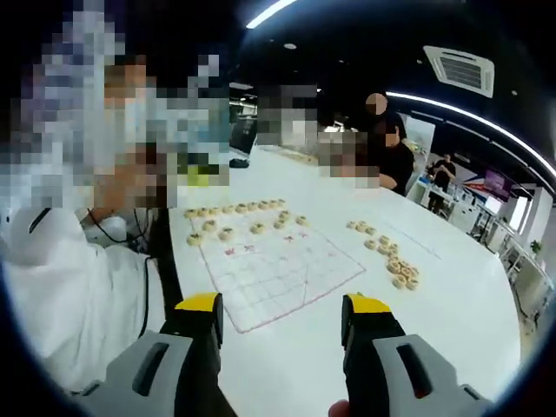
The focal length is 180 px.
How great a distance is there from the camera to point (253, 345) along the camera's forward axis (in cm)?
15.5

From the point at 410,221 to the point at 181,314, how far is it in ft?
2.500

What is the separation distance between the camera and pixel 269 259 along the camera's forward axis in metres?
0.295

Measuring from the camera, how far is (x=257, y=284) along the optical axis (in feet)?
0.786

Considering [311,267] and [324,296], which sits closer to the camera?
[324,296]

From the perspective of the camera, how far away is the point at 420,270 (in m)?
0.315

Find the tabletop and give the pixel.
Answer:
(452,304)

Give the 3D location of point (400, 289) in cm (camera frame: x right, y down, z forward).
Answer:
(21.6, 14.5, 25.9)

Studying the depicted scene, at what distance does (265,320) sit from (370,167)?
3.879 ft

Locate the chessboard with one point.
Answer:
(274,269)

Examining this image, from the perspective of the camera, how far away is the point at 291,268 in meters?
0.282

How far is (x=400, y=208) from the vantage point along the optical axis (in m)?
0.718

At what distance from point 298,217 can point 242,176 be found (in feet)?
1.131

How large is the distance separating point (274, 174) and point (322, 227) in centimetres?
43.7

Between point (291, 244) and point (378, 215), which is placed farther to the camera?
point (378, 215)

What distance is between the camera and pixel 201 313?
77mm

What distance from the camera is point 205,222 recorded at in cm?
33.1

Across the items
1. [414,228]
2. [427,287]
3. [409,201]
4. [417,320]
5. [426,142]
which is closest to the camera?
[417,320]

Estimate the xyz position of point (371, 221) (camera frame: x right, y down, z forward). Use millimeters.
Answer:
(276, 34, 519)
